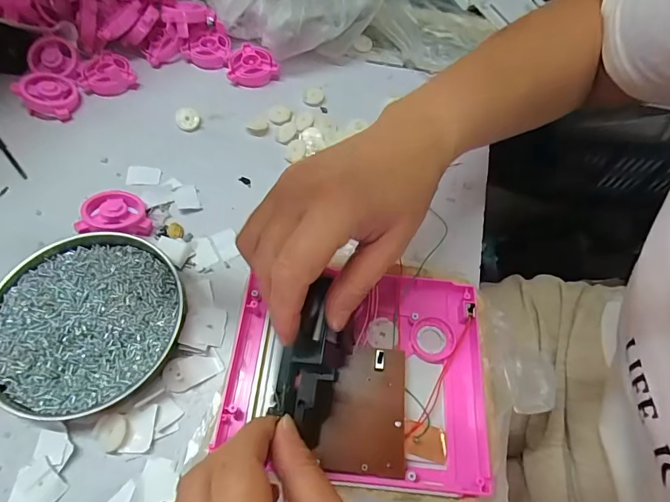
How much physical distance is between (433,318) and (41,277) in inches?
11.59

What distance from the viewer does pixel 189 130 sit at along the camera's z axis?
0.412 meters

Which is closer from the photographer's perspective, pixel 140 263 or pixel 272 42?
pixel 140 263

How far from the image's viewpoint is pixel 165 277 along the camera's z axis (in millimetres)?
314

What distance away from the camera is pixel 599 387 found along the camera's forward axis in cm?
32.9

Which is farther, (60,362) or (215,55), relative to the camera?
(215,55)

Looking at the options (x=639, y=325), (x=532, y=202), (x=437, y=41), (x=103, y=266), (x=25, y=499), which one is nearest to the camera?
(x=639, y=325)

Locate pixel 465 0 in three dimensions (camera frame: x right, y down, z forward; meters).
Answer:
(0.172, -0.331, 0.537)

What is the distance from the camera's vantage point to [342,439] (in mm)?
243

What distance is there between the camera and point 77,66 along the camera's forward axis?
1.412ft

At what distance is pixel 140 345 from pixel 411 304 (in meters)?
0.199

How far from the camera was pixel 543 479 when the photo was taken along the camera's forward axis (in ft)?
1.075

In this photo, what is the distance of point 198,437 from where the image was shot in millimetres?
255

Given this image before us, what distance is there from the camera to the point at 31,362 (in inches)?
11.08

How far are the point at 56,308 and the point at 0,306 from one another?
0.131ft

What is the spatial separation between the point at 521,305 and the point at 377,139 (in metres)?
0.271

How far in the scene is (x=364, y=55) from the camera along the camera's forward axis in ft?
1.619

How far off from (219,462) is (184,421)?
0.135 m

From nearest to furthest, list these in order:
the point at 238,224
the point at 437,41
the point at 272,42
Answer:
the point at 238,224
the point at 272,42
the point at 437,41

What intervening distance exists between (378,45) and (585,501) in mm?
497

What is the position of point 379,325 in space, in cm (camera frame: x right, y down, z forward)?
(3.2, 5.3, 28.8)

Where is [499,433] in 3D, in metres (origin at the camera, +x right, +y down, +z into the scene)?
(0.104, 0.115, 0.257)

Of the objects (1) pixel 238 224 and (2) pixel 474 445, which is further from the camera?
(1) pixel 238 224
